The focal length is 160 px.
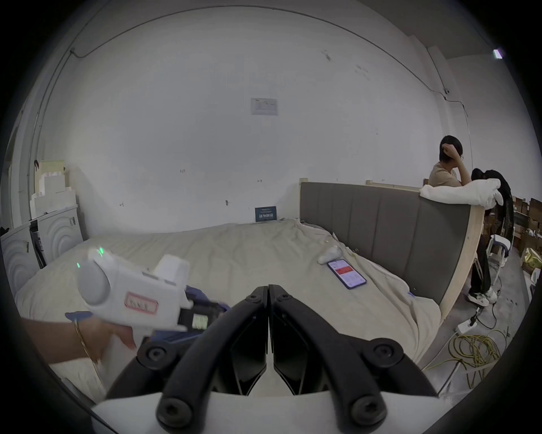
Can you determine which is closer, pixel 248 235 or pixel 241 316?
pixel 241 316

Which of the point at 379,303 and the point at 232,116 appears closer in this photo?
the point at 379,303

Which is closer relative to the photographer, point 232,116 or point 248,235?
point 248,235

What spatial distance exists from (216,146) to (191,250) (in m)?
0.804

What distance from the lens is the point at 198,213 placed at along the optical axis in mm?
1186

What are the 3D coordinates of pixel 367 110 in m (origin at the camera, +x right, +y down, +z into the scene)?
(1.081, -1.200, 1.337)

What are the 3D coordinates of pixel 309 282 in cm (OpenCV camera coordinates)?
(12.5, 21.5, 49.1)

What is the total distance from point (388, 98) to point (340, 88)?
91.6cm

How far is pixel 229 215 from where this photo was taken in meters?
1.250

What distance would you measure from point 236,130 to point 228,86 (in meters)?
0.429

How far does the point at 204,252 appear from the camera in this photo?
73.2 cm

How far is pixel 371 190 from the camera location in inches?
20.75

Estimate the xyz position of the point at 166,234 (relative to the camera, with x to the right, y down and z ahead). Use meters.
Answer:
(-0.774, 0.123, 1.025)

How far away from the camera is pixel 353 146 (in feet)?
4.539

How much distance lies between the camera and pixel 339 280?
0.482 metres

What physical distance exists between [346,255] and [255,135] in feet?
3.519

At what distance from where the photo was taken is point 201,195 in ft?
3.833

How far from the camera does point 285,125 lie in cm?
119.6

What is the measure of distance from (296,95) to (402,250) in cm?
142.4

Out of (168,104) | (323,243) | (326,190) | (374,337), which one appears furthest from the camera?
(168,104)

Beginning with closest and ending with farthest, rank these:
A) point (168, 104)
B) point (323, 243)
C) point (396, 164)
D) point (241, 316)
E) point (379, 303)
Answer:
1. point (241, 316)
2. point (379, 303)
3. point (323, 243)
4. point (168, 104)
5. point (396, 164)

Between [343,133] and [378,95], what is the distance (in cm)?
96.7

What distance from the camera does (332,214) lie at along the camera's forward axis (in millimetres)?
800
